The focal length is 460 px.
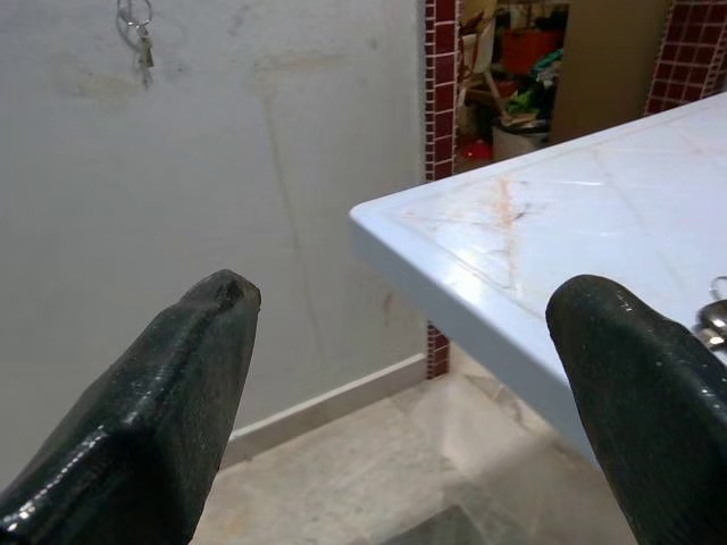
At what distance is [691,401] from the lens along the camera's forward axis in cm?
6.2

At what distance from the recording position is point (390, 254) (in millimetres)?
397

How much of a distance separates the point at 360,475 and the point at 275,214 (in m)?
0.593

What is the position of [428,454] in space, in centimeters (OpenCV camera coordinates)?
(15.4, 42.8, 102.6)

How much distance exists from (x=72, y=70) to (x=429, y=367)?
97.5 cm

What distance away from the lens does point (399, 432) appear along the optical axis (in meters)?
1.086

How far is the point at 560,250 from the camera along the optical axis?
36.8 centimetres

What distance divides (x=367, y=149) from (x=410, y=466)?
685mm

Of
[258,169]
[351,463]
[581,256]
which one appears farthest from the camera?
[351,463]

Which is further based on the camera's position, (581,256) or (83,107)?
(83,107)

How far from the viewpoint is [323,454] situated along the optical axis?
1.049 metres

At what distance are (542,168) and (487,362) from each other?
0.982ft

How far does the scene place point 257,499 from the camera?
38.27 inches

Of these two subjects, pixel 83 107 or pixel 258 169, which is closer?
pixel 83 107

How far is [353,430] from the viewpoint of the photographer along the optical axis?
1.100 meters

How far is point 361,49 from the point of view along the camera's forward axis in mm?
821

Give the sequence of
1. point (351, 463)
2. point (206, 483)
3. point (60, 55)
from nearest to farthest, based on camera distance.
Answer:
point (206, 483) < point (60, 55) < point (351, 463)

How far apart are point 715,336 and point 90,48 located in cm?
76.8

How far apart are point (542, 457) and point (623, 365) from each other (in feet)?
3.506

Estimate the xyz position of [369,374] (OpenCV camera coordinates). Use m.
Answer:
(0.024, 0.272, 1.137)

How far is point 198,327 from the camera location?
0.240 ft

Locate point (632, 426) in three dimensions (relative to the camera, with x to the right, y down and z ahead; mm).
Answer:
(44, 26, 74)

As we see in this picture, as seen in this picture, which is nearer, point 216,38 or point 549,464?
point 216,38
